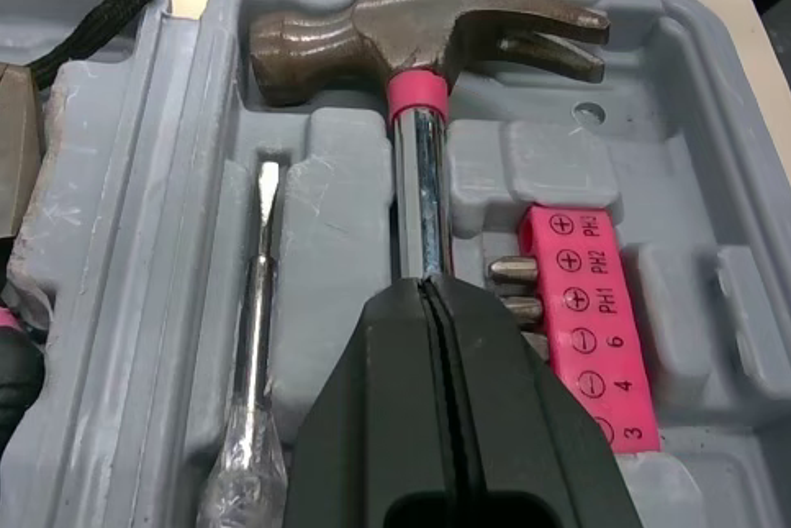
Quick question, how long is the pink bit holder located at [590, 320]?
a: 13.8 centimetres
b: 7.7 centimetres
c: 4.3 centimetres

c

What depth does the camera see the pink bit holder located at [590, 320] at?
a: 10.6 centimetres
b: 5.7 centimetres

a

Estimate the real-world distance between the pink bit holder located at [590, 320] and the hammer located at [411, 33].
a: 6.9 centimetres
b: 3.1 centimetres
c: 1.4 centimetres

a

